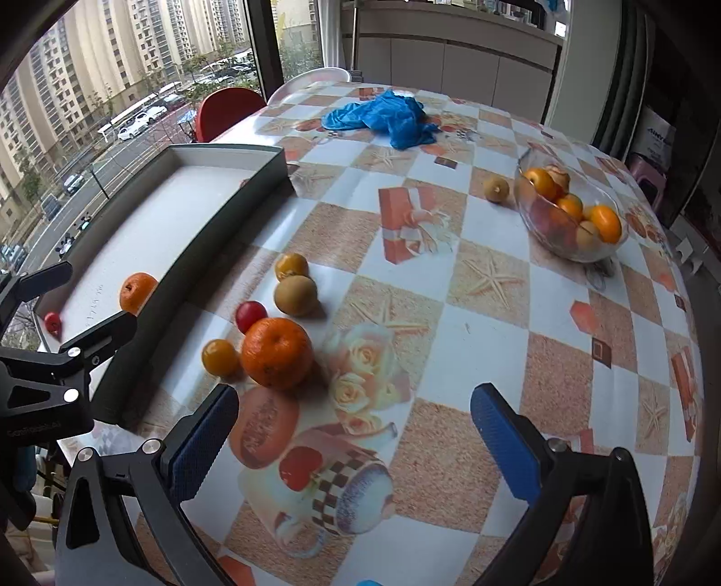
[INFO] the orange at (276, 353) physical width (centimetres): 3.7
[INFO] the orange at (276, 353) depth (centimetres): 13.0
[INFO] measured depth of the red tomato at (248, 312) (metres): 0.159
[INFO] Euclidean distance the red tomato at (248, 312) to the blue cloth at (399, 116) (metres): 0.295
